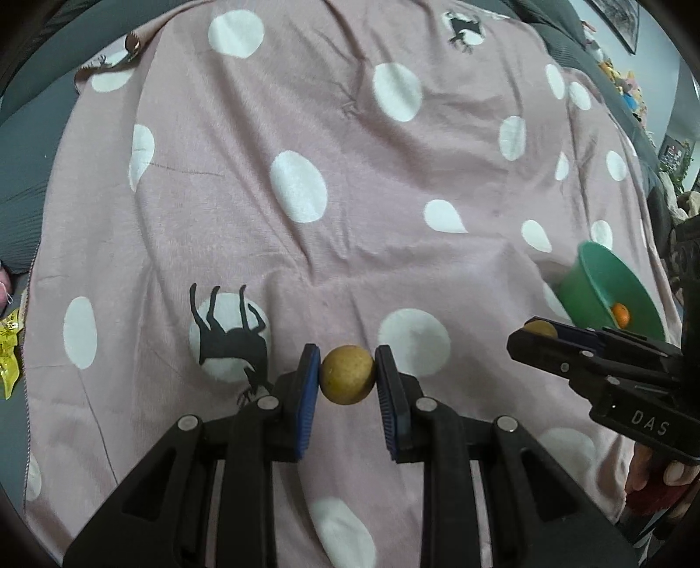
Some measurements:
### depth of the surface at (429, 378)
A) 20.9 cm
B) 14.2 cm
A)

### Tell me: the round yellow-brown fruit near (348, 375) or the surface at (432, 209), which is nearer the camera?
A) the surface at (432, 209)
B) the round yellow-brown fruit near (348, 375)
B)

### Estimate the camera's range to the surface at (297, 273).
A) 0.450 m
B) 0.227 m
B)

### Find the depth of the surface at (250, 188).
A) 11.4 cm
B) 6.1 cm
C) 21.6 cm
C)

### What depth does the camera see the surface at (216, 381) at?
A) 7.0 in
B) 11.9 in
A)

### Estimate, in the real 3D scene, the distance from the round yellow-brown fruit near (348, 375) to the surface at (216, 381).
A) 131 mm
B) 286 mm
A)

